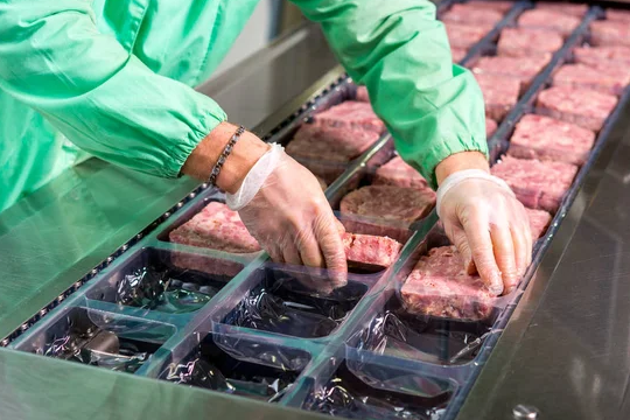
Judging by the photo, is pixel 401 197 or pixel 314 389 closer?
pixel 314 389

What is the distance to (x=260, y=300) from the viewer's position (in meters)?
1.80

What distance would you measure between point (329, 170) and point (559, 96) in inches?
30.7

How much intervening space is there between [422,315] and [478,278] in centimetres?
14

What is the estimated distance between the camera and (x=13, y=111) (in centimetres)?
214

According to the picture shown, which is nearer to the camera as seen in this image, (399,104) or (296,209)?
(296,209)

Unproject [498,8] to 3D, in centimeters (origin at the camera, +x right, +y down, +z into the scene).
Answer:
(69, -76, 341)

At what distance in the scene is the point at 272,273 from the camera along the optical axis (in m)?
1.84

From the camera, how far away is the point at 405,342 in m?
1.68

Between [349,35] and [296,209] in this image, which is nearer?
[296,209]

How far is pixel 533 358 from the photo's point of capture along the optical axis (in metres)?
1.46

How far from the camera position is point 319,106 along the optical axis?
2.64 meters

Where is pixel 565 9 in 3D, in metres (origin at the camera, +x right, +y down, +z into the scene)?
(0.93, -0.74, 3.35)

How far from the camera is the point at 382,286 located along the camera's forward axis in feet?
5.73

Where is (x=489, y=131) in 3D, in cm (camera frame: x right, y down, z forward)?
(47, -21, 246)

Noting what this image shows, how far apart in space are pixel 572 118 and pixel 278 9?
2115 mm

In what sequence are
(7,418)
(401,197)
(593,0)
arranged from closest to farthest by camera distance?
(7,418)
(401,197)
(593,0)

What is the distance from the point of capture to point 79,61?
5.44 feet

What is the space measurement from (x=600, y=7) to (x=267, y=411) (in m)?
2.56

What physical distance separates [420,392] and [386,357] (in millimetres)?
79

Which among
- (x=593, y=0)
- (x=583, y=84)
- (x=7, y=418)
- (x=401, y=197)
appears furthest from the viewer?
(x=593, y=0)

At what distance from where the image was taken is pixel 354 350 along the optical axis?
154 centimetres

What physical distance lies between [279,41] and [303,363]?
1.78m
